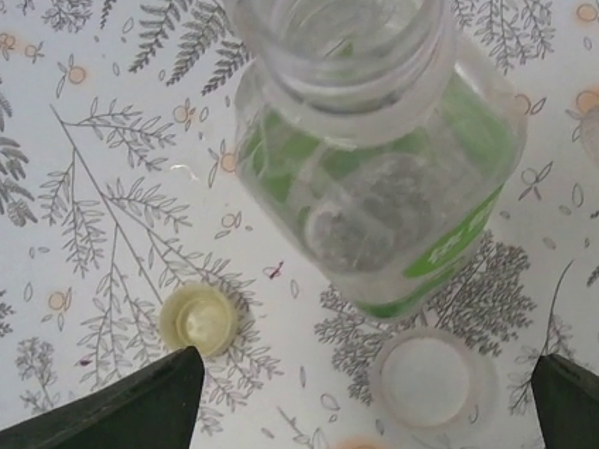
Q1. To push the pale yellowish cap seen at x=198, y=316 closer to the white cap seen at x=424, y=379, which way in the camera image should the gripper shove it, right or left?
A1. right

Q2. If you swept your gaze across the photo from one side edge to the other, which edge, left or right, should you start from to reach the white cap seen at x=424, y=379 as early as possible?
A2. right

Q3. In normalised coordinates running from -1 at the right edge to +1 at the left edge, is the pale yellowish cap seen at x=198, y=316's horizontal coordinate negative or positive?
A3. positive

